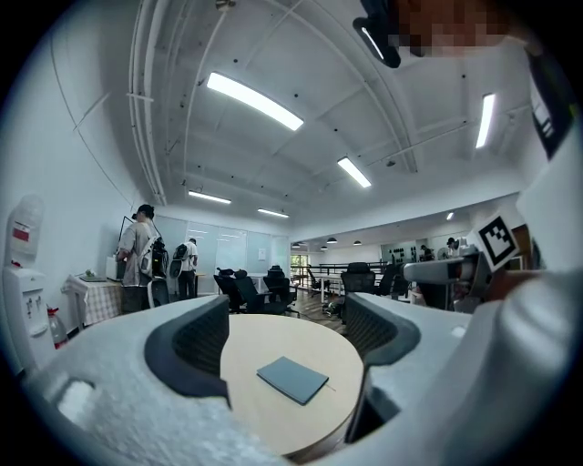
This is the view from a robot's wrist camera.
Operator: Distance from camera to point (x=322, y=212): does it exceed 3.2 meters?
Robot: yes
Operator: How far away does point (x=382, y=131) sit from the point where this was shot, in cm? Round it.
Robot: 215 centimeters
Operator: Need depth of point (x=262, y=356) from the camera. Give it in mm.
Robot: 475 millimeters
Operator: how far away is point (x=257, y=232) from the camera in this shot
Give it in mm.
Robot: 5482 millimeters
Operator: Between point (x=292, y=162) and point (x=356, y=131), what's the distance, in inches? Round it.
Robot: 68 inches
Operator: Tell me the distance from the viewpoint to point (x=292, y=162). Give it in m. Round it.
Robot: 3.42 meters
